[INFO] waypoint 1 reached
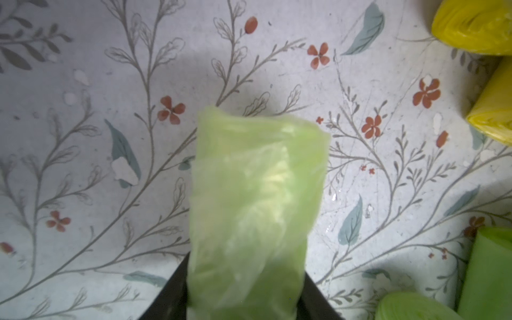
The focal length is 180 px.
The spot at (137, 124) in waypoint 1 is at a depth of 95 millimetres.
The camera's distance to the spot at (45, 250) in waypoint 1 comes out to 103 millimetres.
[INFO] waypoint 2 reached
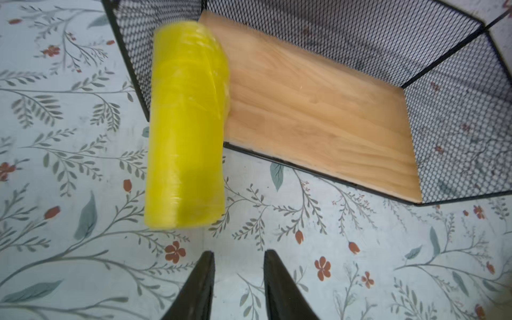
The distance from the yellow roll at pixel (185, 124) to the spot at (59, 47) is 178 millimetres.
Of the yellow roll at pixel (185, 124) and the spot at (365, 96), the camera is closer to the yellow roll at pixel (185, 124).
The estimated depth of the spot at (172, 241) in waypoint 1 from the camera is 106 millimetres.
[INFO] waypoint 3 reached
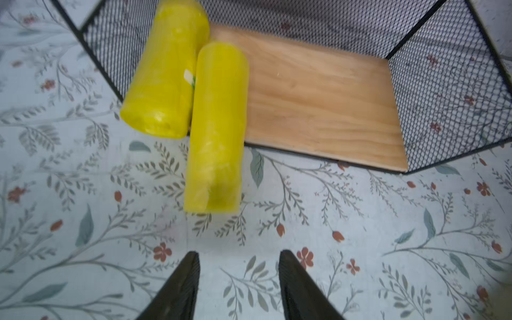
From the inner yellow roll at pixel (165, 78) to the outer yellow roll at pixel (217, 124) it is 57 millimetres.
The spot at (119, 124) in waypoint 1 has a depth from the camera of 94 millimetres.
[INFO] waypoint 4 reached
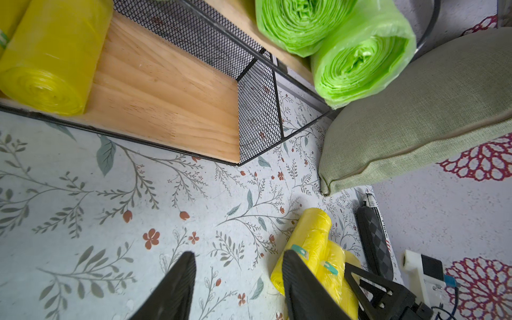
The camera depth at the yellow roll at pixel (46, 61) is 126 millimetres.
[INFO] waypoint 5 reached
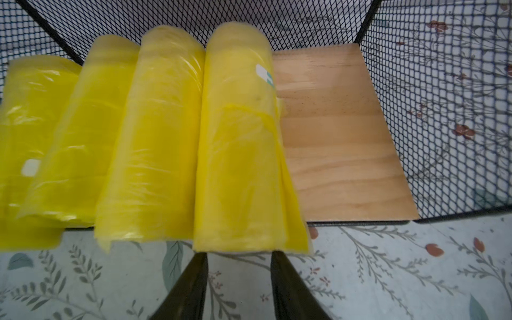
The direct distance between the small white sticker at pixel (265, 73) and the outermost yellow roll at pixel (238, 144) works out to 47 millimetres.
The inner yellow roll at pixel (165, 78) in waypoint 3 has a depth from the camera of 145 millimetres.
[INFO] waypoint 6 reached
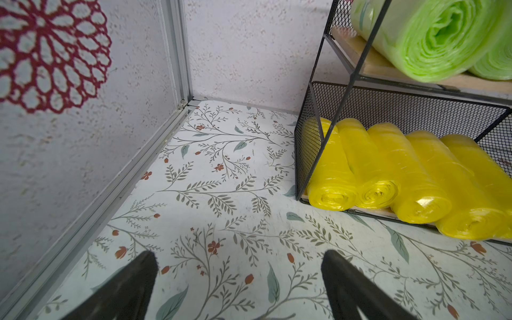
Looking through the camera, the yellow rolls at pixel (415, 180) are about 200 millimetres away.
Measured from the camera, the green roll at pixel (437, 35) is 108 millimetres away.
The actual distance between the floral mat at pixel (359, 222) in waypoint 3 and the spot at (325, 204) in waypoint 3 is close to 36 millimetres.
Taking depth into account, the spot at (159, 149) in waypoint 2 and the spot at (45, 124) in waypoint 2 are 124 millimetres apart.
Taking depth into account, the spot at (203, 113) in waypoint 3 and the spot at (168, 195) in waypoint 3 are 79 millimetres apart.
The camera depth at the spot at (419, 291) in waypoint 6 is 177 millimetres.
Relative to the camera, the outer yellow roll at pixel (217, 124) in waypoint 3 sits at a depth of 138 millimetres.
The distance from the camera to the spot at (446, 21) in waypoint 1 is 87 millimetres.
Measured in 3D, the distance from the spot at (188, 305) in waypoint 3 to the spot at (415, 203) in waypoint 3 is 235 millimetres.
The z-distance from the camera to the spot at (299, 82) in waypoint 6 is 396 millimetres.
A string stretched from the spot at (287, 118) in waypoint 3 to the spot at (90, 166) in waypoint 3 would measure 198 millimetres.
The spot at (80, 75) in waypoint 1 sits 89 millimetres from the camera.
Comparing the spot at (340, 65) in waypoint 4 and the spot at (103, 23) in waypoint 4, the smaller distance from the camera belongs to the spot at (340, 65) in waypoint 4.
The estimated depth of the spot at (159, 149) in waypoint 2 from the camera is 103 millimetres.
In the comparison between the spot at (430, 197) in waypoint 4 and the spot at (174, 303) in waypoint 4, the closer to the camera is the spot at (174, 303) in waypoint 4.
